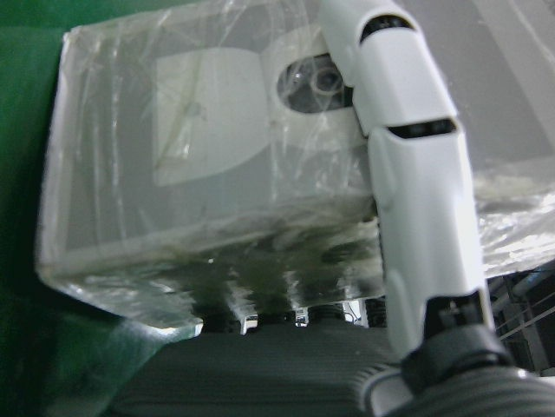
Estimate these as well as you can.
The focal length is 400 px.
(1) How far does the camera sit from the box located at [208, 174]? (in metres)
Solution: About 0.142 metres.
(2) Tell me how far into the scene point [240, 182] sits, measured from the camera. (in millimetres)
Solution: Roughly 139 millimetres from the viewpoint.
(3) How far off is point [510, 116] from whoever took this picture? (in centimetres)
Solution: 14.9 centimetres or so.
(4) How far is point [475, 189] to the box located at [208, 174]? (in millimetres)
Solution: Looks like 92 millimetres.
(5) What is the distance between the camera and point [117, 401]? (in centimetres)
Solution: Looks like 12.9 centimetres.
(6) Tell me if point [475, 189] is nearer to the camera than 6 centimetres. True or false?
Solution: False
